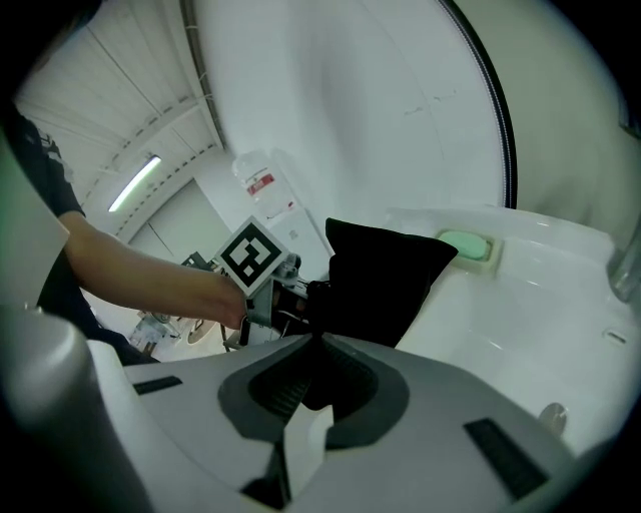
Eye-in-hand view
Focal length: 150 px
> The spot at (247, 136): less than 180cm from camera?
Yes
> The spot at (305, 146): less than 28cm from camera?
No
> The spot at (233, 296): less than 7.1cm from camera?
No
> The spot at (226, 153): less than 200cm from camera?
No
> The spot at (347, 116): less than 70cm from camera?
Yes
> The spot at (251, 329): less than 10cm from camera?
No
